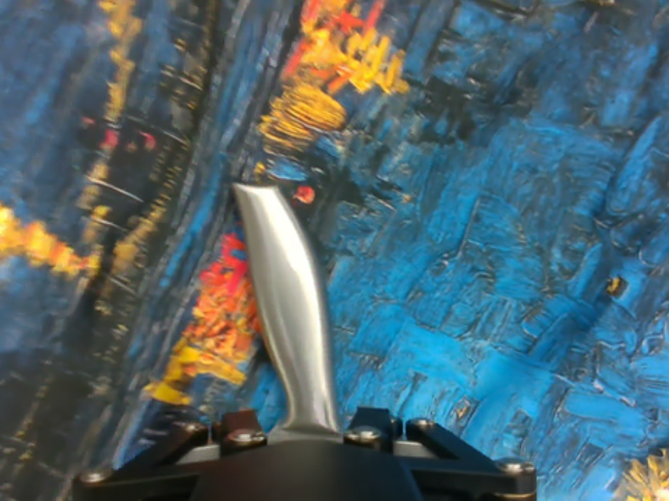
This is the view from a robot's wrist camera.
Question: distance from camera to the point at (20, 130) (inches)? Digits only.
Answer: 11.2

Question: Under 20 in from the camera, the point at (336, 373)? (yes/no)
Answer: yes

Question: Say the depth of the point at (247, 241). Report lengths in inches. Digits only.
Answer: 11.0

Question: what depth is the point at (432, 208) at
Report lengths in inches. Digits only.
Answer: 11.5

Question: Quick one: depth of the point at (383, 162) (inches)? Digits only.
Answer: 11.4

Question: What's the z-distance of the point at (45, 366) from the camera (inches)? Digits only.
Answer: 11.4

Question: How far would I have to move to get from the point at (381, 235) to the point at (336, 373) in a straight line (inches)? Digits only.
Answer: 2.6

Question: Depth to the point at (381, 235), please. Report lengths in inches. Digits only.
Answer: 11.5

